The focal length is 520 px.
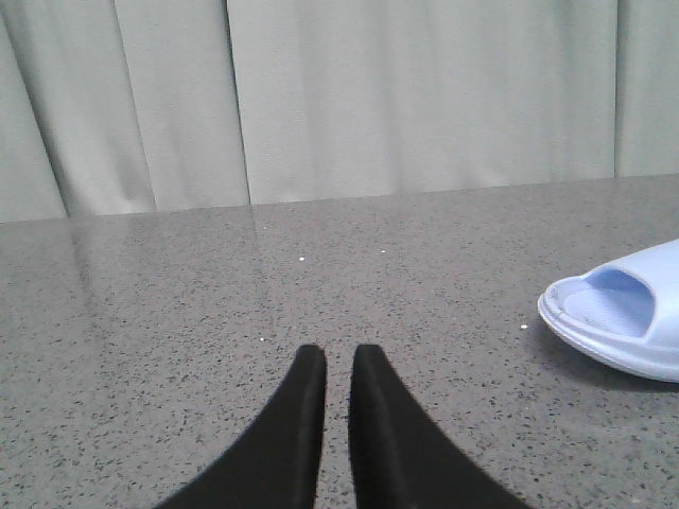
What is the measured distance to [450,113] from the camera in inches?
24.10

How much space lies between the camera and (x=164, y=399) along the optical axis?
28.8cm

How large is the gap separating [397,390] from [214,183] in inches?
22.73

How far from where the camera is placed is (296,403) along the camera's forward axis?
0.085 meters

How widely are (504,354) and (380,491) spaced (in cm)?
24.4

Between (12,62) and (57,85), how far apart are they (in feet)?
0.176

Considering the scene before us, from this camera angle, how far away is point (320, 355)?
0.104 meters

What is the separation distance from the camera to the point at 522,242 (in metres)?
0.453

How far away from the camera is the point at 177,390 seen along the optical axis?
294 mm

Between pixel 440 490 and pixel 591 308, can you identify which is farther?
pixel 591 308

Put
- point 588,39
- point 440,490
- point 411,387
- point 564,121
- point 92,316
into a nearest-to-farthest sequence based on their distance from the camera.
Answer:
point 440,490, point 411,387, point 92,316, point 588,39, point 564,121

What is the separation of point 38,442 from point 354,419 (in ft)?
0.770

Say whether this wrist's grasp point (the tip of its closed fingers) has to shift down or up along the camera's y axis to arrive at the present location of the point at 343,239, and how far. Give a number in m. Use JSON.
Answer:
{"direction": "up", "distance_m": 0.028}

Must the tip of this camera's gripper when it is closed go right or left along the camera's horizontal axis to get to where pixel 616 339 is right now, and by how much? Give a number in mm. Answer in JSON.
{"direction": "right", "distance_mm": 133}

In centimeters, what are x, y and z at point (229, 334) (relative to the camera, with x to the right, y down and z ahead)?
(-7.3, 6.7, 34.8)

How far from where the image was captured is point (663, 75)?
22.71 inches

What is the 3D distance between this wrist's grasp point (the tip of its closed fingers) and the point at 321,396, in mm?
27

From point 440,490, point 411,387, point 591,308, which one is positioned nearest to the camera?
point 440,490

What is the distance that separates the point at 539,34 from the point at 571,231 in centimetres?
24.2

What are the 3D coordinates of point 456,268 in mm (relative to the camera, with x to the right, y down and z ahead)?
(92, 28, 413)

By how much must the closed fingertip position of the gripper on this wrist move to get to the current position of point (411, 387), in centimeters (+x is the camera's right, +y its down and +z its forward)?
(3.8, 4.8, 16.0)

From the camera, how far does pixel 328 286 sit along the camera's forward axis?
0.404 meters

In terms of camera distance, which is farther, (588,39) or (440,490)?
(588,39)

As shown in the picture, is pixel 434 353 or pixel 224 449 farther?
pixel 434 353

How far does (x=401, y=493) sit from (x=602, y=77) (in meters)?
0.624

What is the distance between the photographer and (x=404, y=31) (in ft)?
1.925

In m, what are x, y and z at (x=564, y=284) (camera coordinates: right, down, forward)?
(0.134, 0.030, 0.313)
